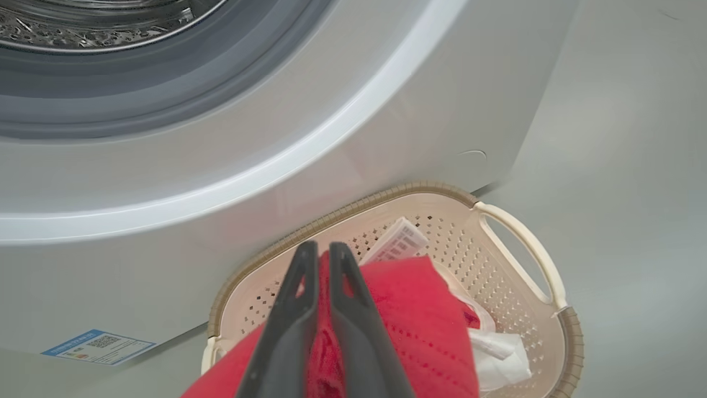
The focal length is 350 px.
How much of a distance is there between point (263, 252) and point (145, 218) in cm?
11.7

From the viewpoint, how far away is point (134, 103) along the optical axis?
0.656 feet

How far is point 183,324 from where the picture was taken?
37.2cm

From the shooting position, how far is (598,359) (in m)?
0.419

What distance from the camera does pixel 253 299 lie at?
1.116 ft

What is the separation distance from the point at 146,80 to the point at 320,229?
0.192 metres

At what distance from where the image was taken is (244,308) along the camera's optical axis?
338 millimetres

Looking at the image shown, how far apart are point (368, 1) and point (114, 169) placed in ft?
0.630

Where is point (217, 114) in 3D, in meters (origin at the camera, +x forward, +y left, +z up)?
(0.227, 0.089, 0.056)

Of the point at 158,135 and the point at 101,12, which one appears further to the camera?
the point at 101,12

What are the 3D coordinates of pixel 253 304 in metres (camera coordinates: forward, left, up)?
(0.340, 0.099, -0.105)

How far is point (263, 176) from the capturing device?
271 millimetres

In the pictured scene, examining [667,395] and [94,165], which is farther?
[667,395]

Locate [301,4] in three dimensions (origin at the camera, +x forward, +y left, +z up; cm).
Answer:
(20.4, 3.0, 11.3)

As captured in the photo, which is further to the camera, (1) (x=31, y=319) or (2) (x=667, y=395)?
(2) (x=667, y=395)

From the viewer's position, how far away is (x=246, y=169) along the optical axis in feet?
0.865

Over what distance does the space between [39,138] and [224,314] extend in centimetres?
20.9

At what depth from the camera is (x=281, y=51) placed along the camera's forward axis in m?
0.220

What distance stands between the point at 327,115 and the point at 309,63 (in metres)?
0.043

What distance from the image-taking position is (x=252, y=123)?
0.240 meters

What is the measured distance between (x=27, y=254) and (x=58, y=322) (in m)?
0.105
